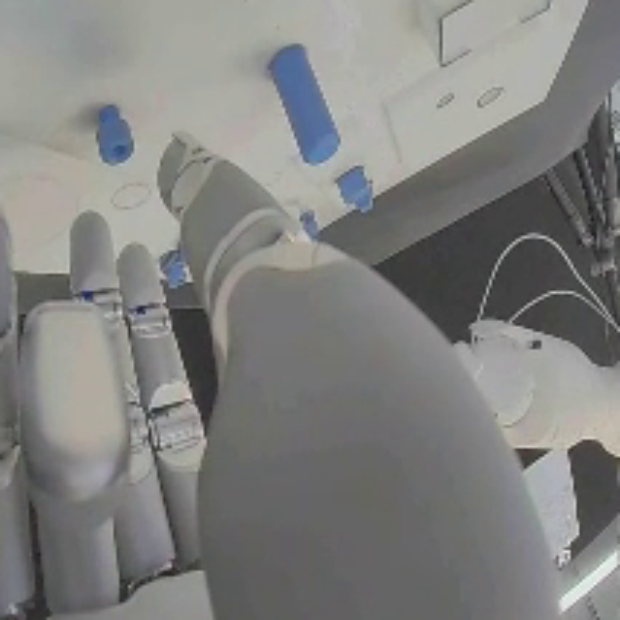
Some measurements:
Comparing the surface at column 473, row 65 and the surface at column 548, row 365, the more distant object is the surface at column 548, row 365.
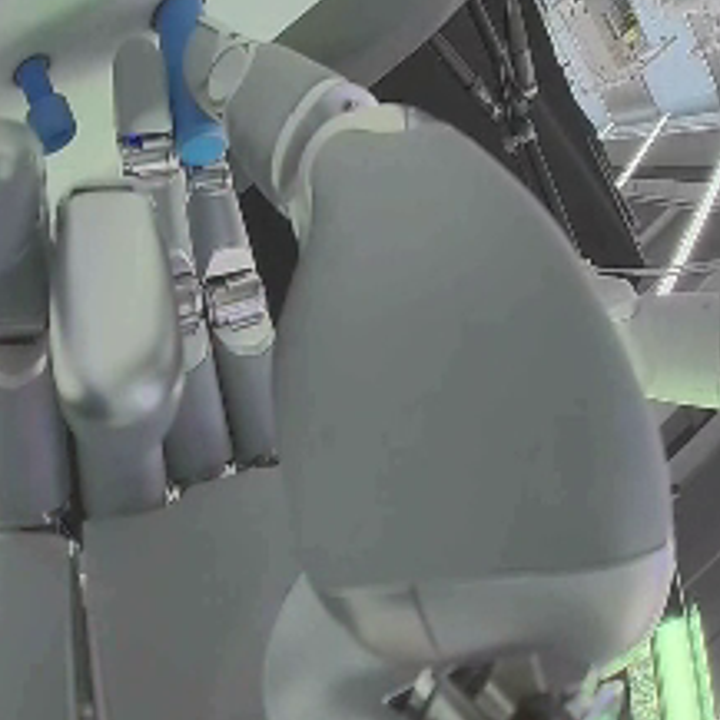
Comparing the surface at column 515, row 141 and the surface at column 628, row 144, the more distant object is the surface at column 628, row 144.
